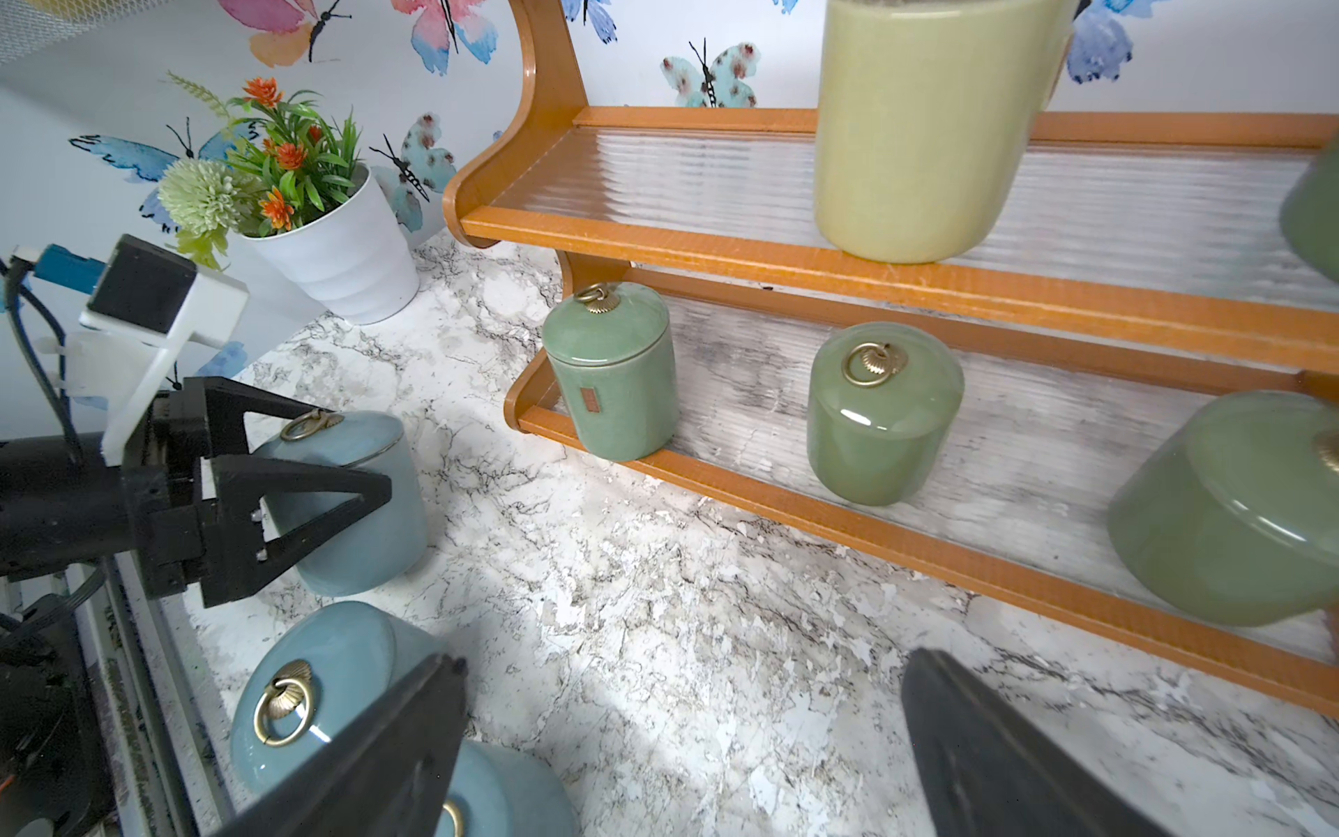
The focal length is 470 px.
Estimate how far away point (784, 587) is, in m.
0.28
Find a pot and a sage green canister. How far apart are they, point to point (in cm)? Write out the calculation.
Pot: pixel (346, 257), depth ≈ 44.5 cm
Sage green canister: pixel (1224, 515), depth ≈ 18.8 cm
Difference across the image ≈ 56.3 cm
Depth difference = 44.5 − 18.8 = 25.7 cm
Distance = √(difference across the image² + depth difference²) = √(56.3² + 25.7²) = 61.9 cm
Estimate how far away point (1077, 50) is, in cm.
36.3
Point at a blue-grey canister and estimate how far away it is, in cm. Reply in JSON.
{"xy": [351, 649], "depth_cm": 21.7}
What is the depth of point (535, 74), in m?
0.30
